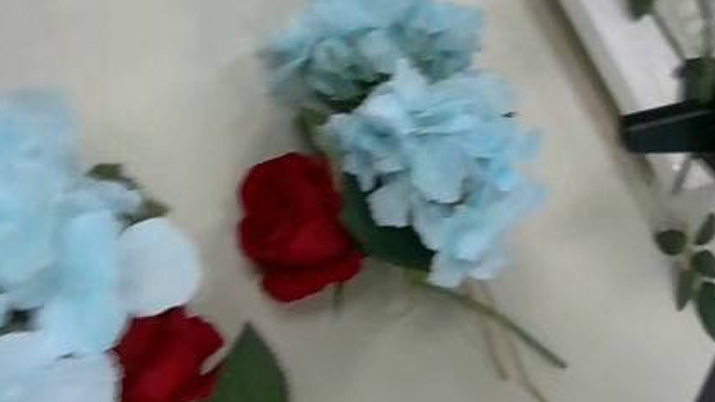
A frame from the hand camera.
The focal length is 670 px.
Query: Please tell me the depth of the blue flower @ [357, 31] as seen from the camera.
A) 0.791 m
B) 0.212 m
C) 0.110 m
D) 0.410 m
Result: D
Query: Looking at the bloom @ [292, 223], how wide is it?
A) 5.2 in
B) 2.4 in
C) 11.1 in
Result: B
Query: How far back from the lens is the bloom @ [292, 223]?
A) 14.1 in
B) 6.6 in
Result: A
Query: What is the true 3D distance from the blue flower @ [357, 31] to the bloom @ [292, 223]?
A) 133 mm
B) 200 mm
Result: A
